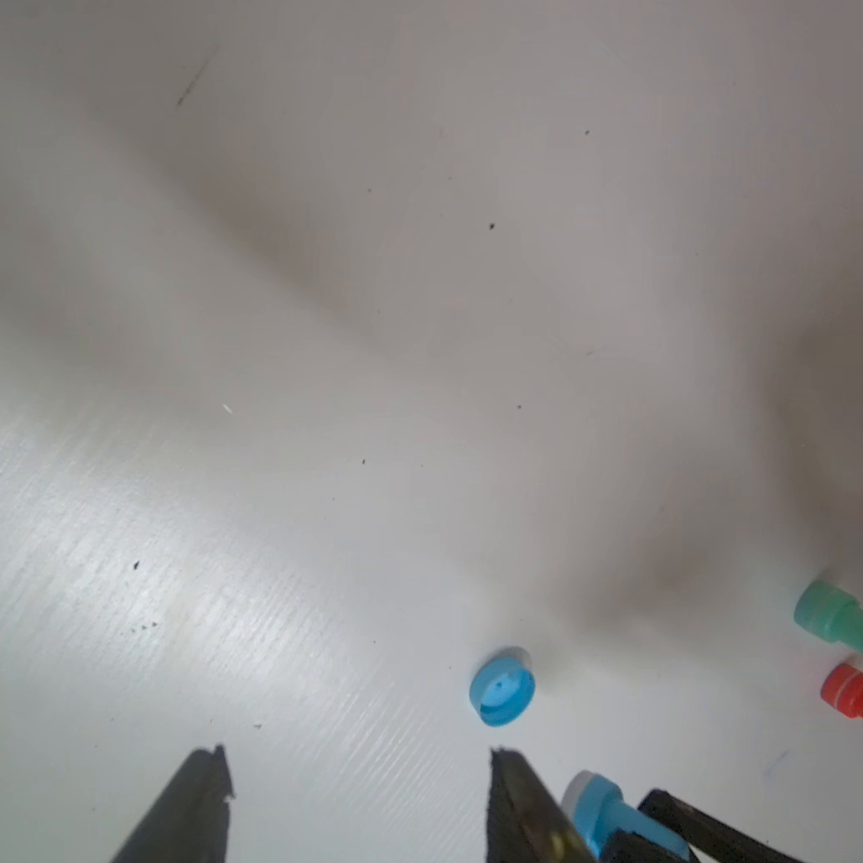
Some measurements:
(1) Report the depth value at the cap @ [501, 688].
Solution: 225 millimetres
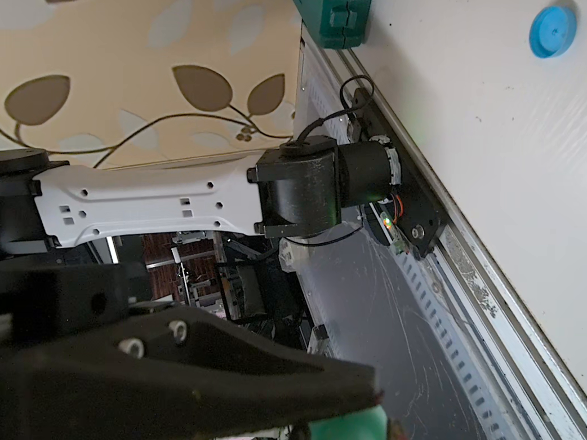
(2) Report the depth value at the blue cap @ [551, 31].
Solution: 212 millimetres
